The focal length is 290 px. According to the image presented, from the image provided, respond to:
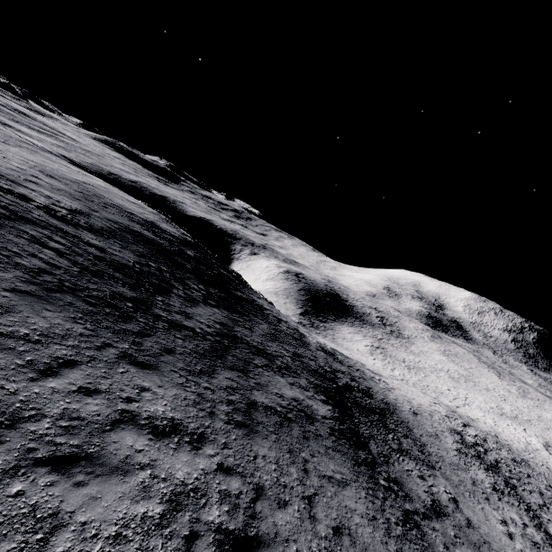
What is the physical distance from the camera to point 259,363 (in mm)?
16687

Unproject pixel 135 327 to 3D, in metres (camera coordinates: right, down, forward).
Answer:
(-5.53, 2.04, 11.22)

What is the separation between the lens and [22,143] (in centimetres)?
2770

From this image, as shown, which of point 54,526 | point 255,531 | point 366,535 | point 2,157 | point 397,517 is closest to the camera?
point 54,526

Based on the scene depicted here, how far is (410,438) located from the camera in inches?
909

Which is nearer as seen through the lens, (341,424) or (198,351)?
(198,351)

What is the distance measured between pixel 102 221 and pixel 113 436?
16.6m

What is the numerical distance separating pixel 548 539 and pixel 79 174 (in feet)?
158

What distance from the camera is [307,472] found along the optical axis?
10.4 meters

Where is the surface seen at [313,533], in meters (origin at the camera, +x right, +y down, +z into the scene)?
(1.05, 7.22, 7.97)

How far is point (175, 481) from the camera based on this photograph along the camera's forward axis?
21.5ft

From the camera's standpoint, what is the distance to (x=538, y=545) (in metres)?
18.5

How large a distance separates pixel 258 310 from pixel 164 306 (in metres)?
12.9

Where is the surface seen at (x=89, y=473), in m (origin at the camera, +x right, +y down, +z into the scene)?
(-3.63, 3.85, 5.51)

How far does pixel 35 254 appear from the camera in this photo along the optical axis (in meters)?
11.0

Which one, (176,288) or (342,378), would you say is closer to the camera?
(176,288)

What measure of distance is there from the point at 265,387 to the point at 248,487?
6487 mm

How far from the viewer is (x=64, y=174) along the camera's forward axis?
2417cm

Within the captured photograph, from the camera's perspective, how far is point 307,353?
25584mm

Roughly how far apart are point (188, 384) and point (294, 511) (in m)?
5.11

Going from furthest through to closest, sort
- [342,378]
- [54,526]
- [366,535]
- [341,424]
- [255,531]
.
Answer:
[342,378] → [341,424] → [366,535] → [255,531] → [54,526]

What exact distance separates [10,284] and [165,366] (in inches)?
211

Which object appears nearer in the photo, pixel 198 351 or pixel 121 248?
pixel 198 351
